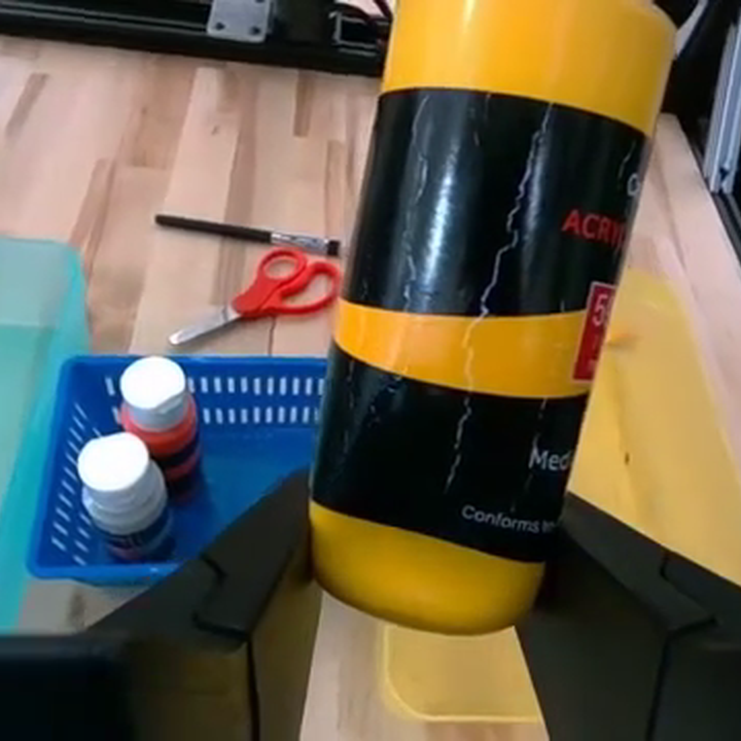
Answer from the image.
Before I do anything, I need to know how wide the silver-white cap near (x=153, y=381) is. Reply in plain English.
The real width of the silver-white cap near (x=153, y=381) is roughly 0.026 m.
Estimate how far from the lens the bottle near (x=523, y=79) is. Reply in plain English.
From where the picture was taken, the bottle near (x=523, y=79) is about 0.068 m away.
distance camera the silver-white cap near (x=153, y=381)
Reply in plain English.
The distance between the lens and the silver-white cap near (x=153, y=381) is 0.285 m.
